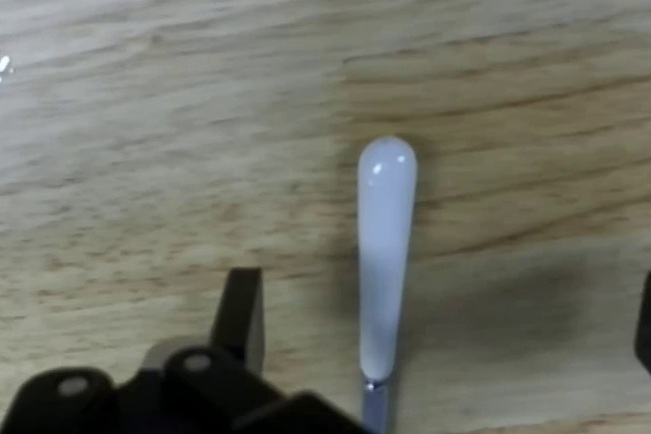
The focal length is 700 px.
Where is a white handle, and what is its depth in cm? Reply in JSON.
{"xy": [385, 162], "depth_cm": 16.2}
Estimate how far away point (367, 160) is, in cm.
16.4
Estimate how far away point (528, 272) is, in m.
0.176
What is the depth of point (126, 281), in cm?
17.9
